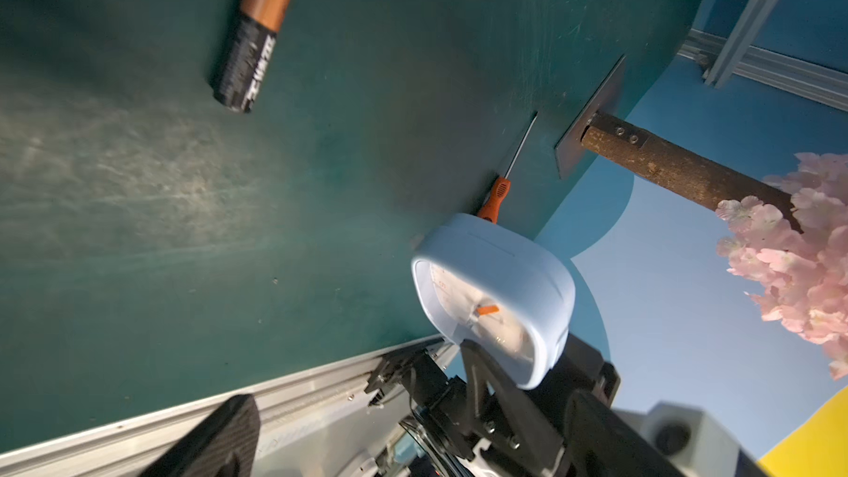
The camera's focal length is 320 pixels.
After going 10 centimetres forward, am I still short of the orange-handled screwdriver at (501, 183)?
Yes.
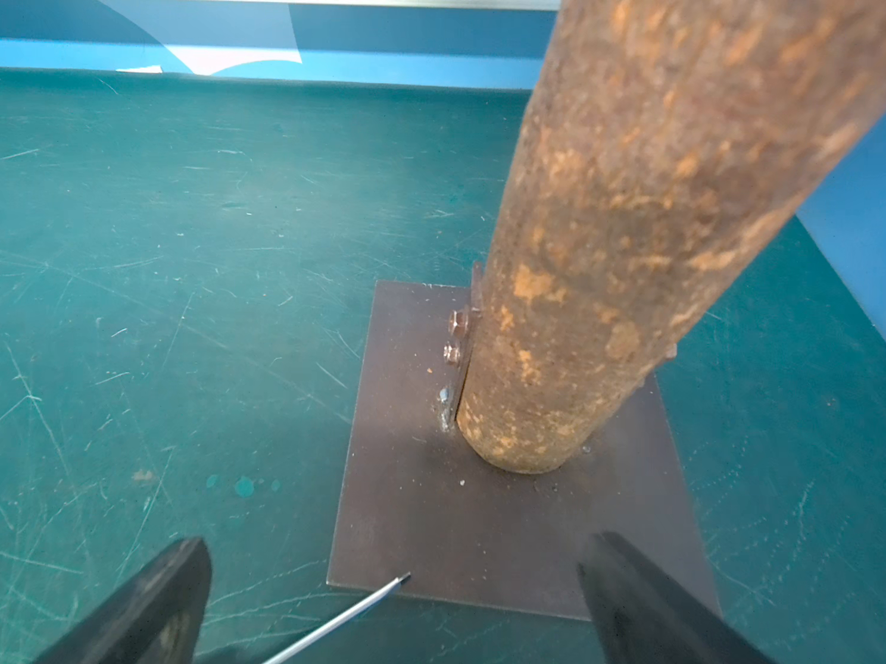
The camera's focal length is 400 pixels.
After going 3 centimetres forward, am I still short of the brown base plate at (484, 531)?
Yes.
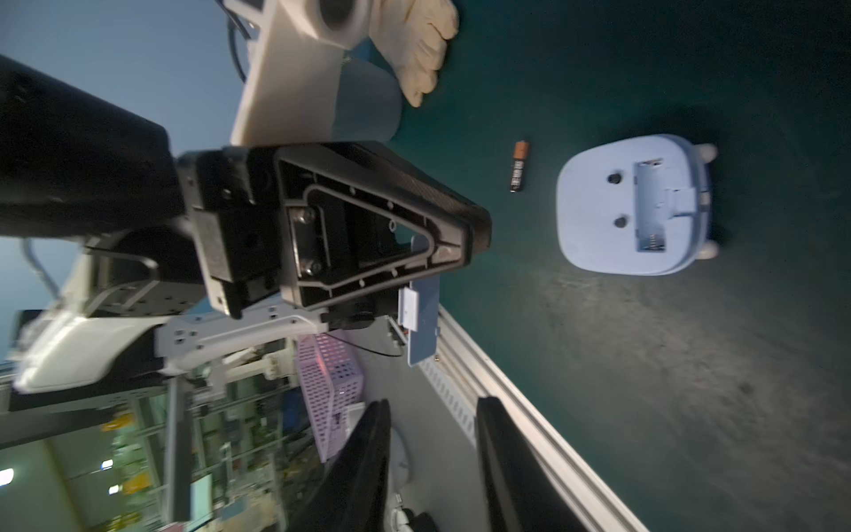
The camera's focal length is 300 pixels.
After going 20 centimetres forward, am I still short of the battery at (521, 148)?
Yes.
